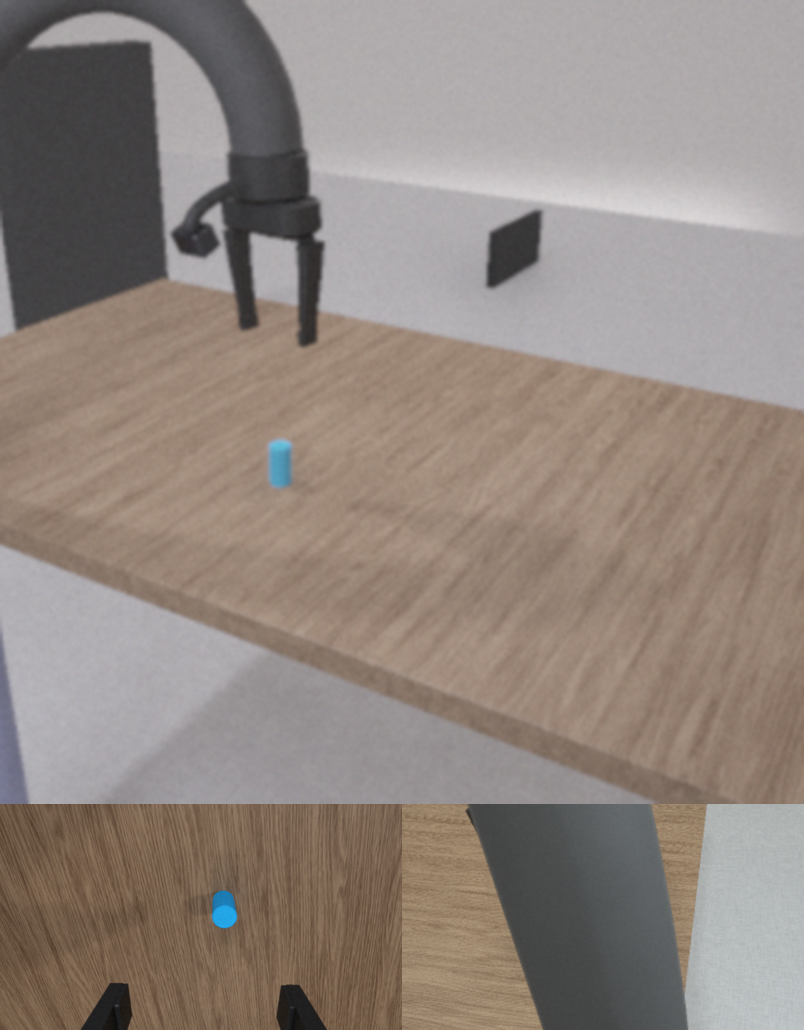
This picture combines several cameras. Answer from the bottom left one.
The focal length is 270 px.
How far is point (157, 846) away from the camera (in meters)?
0.269

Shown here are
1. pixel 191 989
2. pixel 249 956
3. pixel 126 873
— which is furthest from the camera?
pixel 191 989

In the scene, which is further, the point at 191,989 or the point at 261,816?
the point at 191,989

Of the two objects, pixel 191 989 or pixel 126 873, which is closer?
pixel 126 873

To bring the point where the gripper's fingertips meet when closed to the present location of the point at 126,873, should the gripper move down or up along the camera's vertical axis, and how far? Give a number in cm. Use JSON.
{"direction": "up", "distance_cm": 8.5}

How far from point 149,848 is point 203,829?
0.057 metres

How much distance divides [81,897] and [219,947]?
0.164 metres

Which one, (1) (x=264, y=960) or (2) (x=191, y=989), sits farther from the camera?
(2) (x=191, y=989)

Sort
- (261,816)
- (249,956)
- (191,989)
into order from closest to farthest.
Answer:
(261,816) < (249,956) < (191,989)

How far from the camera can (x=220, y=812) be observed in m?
0.253

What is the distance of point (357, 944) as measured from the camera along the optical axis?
30.2 centimetres

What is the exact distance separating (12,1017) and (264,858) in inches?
15.58

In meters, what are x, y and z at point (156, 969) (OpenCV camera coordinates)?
(-0.055, 0.065, 0.329)

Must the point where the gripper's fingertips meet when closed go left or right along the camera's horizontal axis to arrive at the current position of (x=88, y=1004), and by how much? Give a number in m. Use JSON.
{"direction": "left", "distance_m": 0.152}

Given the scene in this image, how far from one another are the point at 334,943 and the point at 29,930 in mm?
352

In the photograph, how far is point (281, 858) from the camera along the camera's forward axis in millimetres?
268

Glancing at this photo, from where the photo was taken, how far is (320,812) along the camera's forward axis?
0.249 meters

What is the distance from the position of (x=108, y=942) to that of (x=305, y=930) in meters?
0.226

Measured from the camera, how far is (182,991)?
34.1cm

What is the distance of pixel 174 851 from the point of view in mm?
270

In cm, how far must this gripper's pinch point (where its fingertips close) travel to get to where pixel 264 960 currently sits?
20.4

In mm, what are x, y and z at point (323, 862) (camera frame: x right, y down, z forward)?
(122, -55, 267)

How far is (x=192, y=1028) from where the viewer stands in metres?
0.365

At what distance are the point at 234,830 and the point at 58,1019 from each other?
340 millimetres

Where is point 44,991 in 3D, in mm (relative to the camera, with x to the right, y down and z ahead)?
(-205, 97, 351)

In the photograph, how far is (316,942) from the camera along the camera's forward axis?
0.303m

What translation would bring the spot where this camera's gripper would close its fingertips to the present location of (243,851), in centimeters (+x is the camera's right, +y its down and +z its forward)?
(4.1, -10.4, 14.0)
